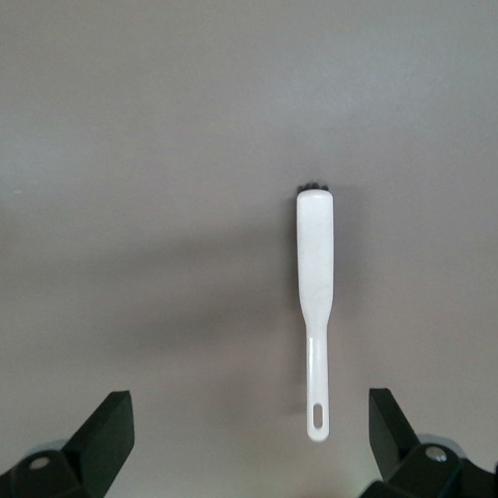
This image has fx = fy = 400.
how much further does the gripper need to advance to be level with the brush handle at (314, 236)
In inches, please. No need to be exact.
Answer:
11 inches.
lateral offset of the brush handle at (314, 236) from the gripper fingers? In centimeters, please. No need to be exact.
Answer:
Right by 5 centimeters.
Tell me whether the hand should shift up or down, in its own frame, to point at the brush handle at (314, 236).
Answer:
Up.
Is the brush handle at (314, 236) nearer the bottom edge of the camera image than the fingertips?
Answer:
No.
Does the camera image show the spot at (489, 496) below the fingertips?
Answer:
Yes.
